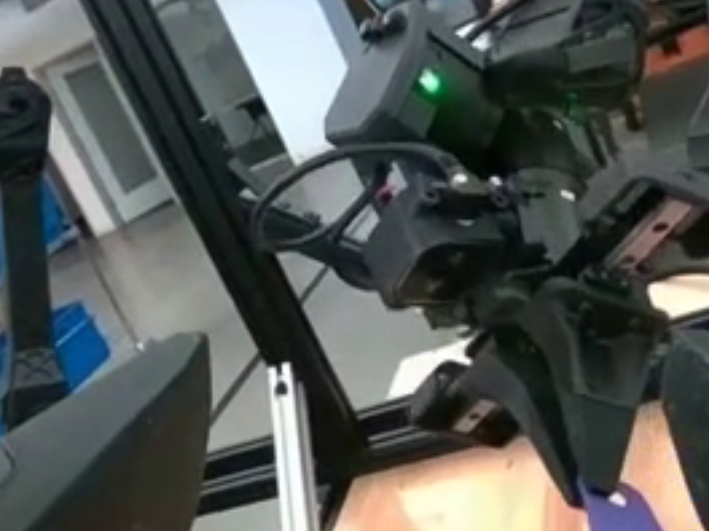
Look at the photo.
Q: please estimate depth for the point at <597, 312>
In centimeters, please.
A: 34.8 cm
Q: Depth estimate for the point at <640, 288>, please. In centimeters, please.
A: 36.2 cm
Q: Could you estimate how far the point at <157, 197> is from the camera in centimeters?
A: 494.4 cm
Q: Identify the one closer to the camera: the point at <178, 465> or the point at <621, 414>.
A: the point at <178, 465>
Q: How far does the camera sit from the point at <527, 312> in centimeters?
A: 35.4 cm
Q: Let me know the depth of the point at <181, 9>. In centimeters, please.
A: 517.5 cm
Q: For the log: distance between the point at <597, 312> and the point at <640, 288> in centimeters?
A: 2.8 cm
